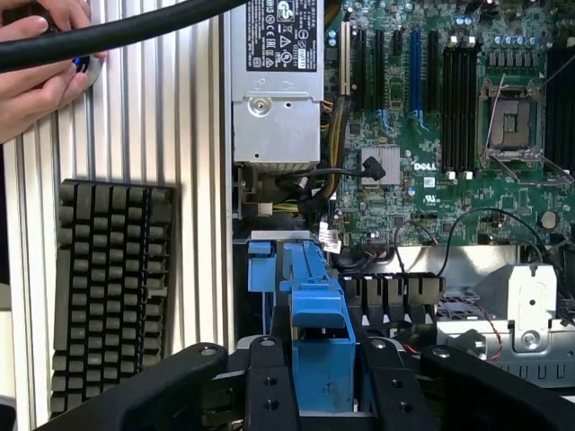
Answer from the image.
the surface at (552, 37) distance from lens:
41.0 cm
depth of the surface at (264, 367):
9.4 cm
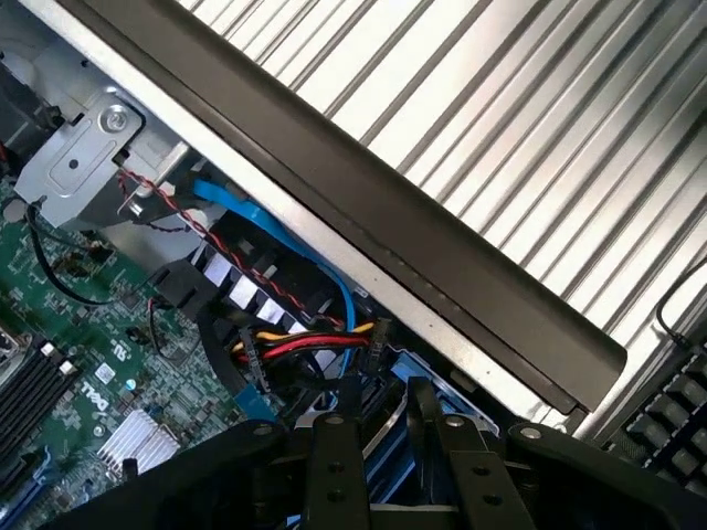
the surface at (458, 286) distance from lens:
17.2 cm
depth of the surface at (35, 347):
32.2 cm
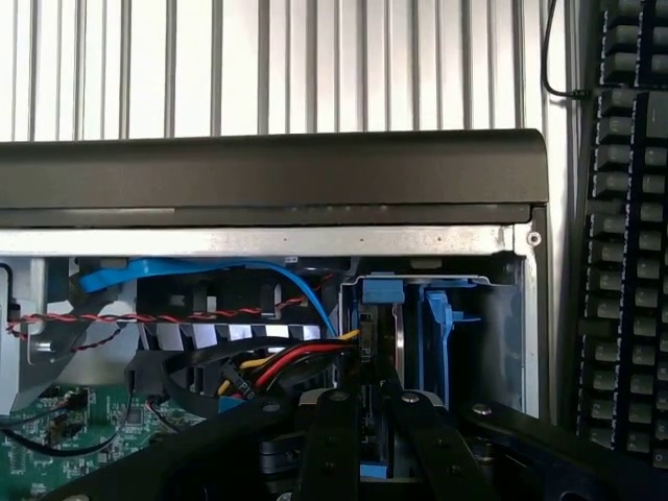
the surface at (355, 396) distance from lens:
10.8 cm
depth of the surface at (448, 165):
15.0 cm
